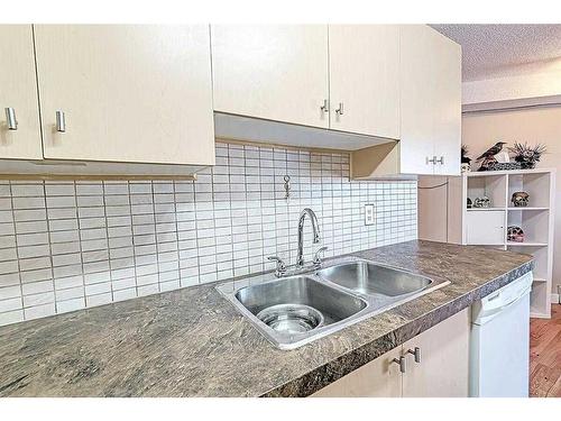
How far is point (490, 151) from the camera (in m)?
2.90
